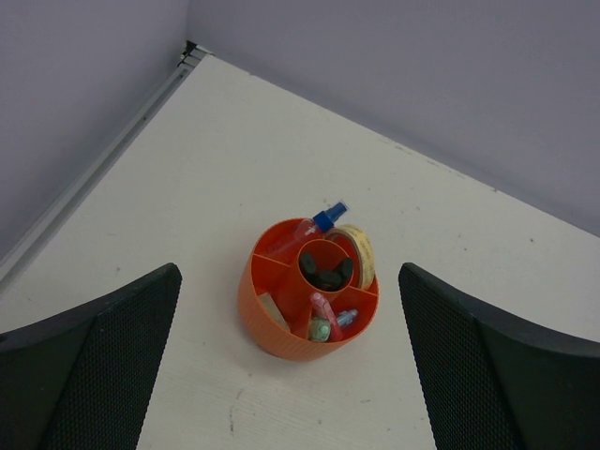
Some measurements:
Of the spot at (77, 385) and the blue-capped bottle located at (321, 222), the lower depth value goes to the spot at (77, 385).
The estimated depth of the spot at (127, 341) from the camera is 4 in.
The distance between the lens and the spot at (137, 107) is 23 in.
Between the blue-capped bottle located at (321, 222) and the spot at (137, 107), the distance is 15 in.
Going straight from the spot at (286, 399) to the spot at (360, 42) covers 23 in.
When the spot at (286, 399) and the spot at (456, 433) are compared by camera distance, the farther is the spot at (286, 399).
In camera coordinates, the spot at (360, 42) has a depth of 26 in.
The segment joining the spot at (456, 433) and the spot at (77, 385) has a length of 4 in.
